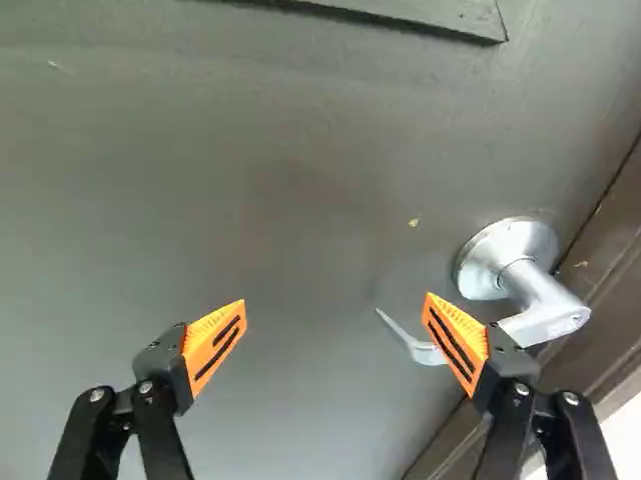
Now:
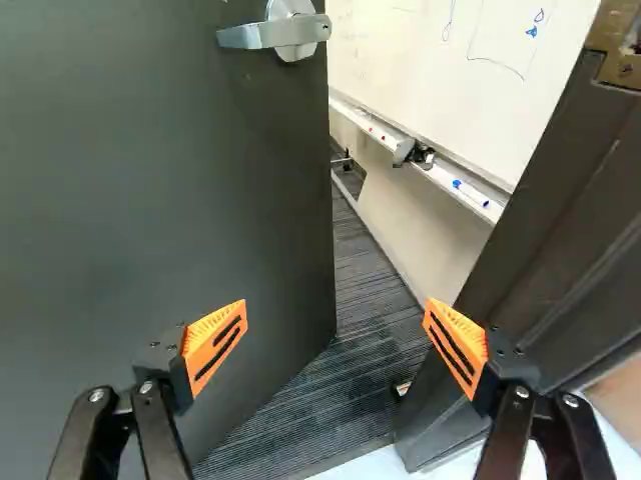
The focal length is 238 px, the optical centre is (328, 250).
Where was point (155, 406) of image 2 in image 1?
on the gripper
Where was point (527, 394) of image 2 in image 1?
on the gripper
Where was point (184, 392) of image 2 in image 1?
on the gripper
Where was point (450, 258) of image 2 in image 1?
hidden
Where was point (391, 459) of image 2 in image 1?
out of view
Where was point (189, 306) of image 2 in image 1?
hidden
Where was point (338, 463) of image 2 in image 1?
out of view
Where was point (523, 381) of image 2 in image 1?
on the gripper
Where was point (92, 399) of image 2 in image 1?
on the gripper
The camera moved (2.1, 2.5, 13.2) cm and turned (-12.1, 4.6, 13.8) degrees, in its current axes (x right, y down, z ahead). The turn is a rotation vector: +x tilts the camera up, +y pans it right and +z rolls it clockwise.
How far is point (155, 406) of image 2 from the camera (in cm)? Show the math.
Match in image 1: it moves with the camera, so can't triangulate
Depth by eye: about 9.5 cm
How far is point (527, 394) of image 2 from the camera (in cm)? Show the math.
Match in image 1: it moves with the camera, so can't triangulate
Depth by eye: about 10.1 cm
